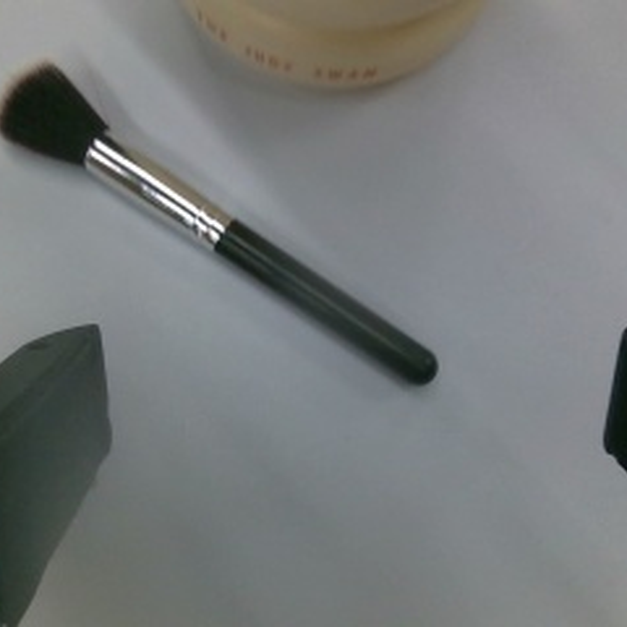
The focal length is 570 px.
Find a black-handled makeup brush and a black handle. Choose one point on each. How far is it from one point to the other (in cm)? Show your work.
Black-handled makeup brush: pixel (50, 121), depth ≈ 16.1 cm
Black handle: pixel (246, 249), depth ≈ 16.5 cm
Gap across the image ≈ 6.6 cm
Depth gap = 16.5 - 16.1 = 0.4 cm
Distance = √(gap across the image² + depth gap²) = √(6.6² + 0.4²) = 6.6 cm
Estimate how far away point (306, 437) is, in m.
0.17
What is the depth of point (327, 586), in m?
0.17
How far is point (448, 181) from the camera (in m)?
0.18
